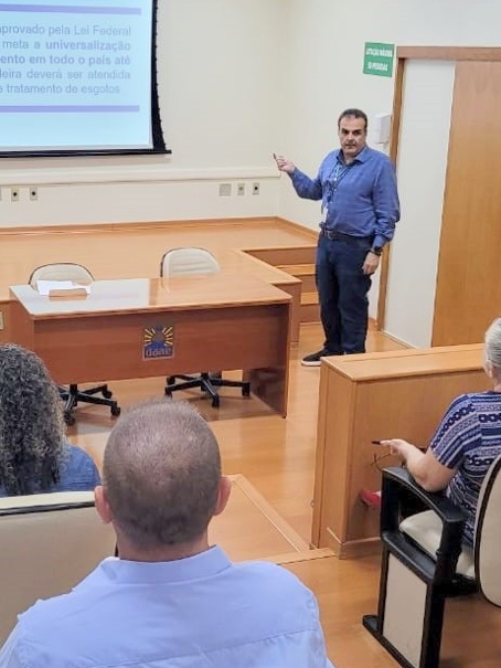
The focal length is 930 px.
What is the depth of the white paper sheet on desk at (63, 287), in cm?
486.3
